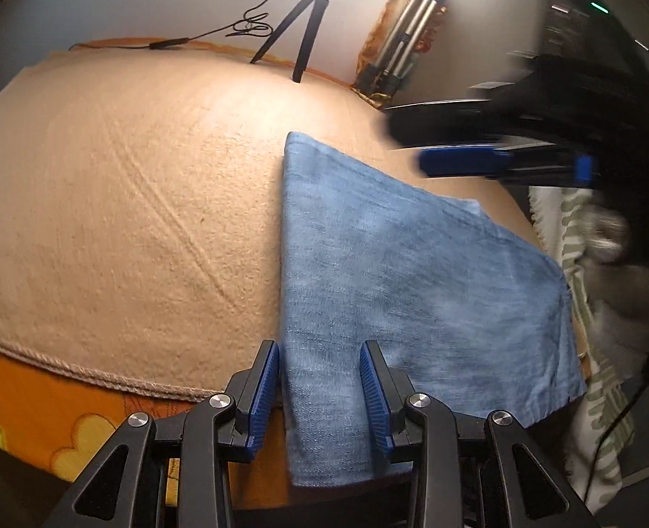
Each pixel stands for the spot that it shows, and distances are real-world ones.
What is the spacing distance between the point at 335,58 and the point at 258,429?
0.609m

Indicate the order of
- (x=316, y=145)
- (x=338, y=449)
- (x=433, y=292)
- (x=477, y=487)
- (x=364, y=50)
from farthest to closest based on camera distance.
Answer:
(x=364, y=50)
(x=316, y=145)
(x=433, y=292)
(x=338, y=449)
(x=477, y=487)

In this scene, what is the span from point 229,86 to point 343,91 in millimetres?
266

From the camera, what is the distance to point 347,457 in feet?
0.299

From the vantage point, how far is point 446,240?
22.4cm

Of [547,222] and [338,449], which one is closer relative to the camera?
[338,449]

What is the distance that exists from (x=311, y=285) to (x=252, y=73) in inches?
14.17

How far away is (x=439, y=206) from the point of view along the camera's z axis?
0.821 feet

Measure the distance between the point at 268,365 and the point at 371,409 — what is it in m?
0.042

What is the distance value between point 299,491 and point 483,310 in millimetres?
186

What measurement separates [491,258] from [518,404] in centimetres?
14.7

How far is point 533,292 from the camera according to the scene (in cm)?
25.6

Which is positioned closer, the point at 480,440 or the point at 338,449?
the point at 480,440

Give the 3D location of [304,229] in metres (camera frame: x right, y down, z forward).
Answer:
(-0.011, -0.020, 0.158)

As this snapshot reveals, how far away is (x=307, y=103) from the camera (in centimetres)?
32.7

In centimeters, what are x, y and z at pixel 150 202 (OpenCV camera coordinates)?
(-9.7, -3.5, 13.2)

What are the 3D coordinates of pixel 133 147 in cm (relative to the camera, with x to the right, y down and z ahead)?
(-13.2, -8.2, 14.8)

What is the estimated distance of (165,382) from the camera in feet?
0.291

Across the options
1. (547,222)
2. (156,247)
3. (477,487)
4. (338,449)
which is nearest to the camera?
(477,487)

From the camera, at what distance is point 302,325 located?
0.121m

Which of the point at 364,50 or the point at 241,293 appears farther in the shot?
the point at 364,50

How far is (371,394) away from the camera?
95 mm

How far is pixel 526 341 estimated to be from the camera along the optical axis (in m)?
0.201
